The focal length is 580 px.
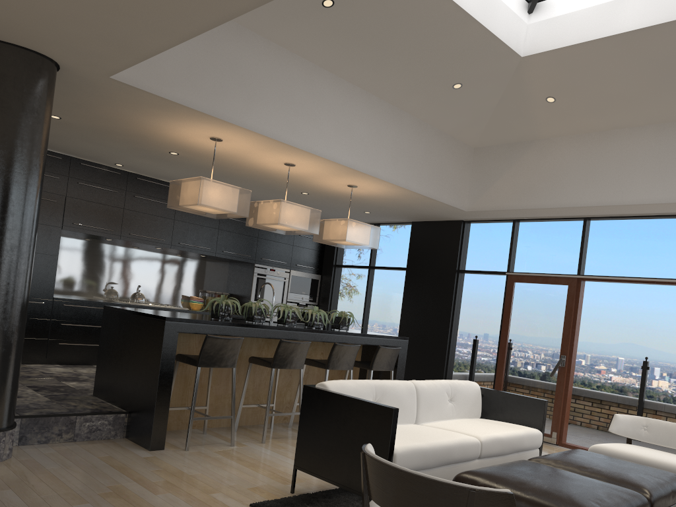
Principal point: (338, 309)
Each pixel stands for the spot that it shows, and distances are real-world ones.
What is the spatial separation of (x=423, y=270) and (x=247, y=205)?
373cm

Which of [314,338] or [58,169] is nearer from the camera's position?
[314,338]

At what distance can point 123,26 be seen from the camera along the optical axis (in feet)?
10.9

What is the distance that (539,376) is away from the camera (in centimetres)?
713

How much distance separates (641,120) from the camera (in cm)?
595

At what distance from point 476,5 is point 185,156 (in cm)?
326

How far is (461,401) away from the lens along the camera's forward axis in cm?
499

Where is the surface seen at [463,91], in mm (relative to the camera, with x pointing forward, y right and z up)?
(6141, 1318, 2296)

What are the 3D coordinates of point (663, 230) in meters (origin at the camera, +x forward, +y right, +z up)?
(6.37, 3.55, 0.87)

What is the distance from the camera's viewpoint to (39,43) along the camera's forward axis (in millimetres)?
3701

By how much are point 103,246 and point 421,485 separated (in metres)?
6.89

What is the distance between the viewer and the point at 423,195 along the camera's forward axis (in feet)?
22.4

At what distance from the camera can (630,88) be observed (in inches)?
220

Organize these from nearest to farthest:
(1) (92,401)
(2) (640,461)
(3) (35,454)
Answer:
(3) (35,454)
(2) (640,461)
(1) (92,401)

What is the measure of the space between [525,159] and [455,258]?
1705 millimetres

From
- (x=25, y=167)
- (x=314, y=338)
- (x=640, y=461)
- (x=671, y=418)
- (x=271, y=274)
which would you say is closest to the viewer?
(x=25, y=167)

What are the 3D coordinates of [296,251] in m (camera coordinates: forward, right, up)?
(9.54, -0.69, 0.95)

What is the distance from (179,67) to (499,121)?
12.5 feet

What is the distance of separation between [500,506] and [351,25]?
4243 millimetres

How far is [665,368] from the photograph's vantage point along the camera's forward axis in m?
7.87

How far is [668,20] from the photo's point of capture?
15.5 ft

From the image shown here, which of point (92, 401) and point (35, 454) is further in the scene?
point (92, 401)

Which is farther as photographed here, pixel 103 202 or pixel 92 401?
pixel 103 202
